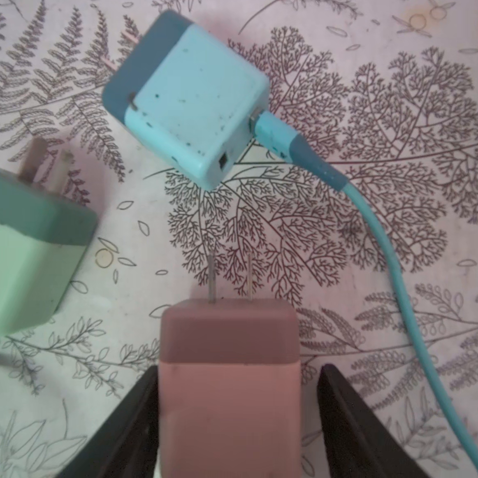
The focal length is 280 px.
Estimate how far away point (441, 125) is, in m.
0.109
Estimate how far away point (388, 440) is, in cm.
6.2
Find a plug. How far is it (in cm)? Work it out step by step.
Pixel: (184, 93)
Endpoints: (151, 150), (227, 47)
Apparent span = √((227 - 151)² + (150 - 47)²) = 128 px
Actual span ≈ 4.1 cm
Distance = focal length × actual span / apparent span = 280 × 4.1 / 128 = 9.0 cm
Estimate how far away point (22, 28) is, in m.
0.131
